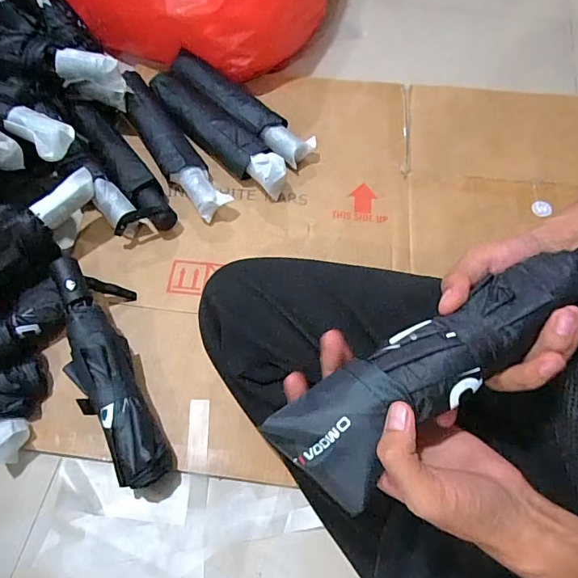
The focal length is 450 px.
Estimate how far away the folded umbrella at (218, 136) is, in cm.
69.1
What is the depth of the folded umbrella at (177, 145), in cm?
68.8
